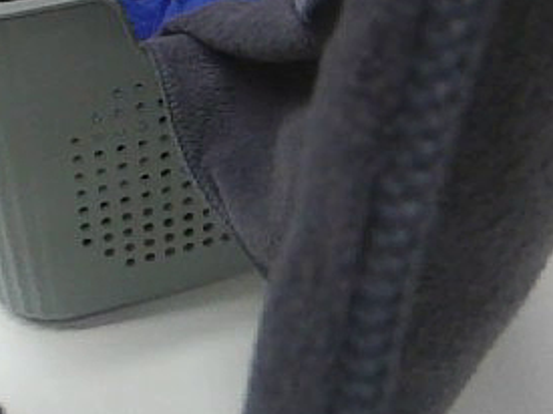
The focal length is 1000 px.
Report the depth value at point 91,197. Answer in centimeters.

46.2

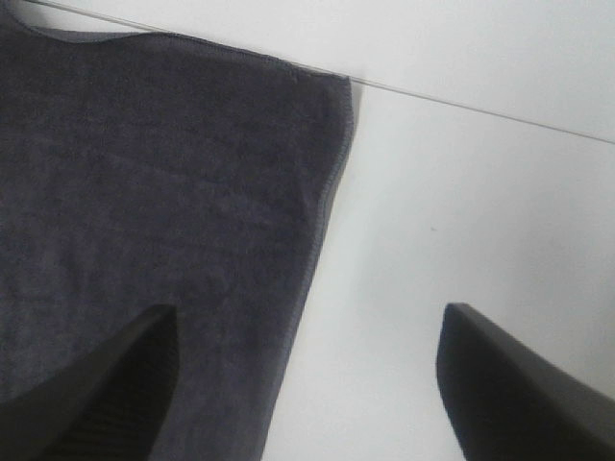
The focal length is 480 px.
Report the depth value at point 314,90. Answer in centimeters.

35.2

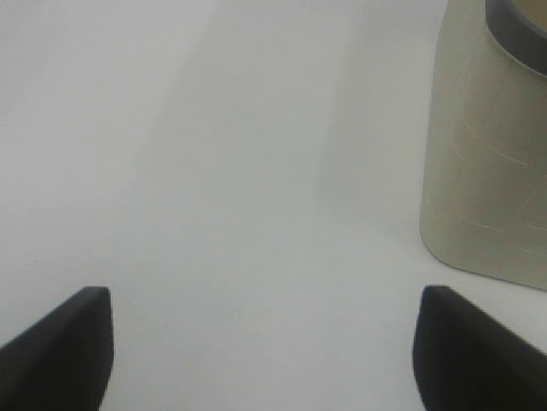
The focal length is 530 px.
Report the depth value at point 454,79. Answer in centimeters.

39.0

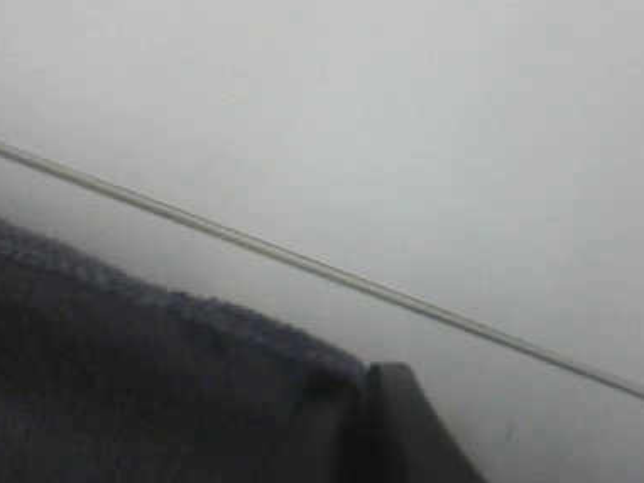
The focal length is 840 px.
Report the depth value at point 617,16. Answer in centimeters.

27.3

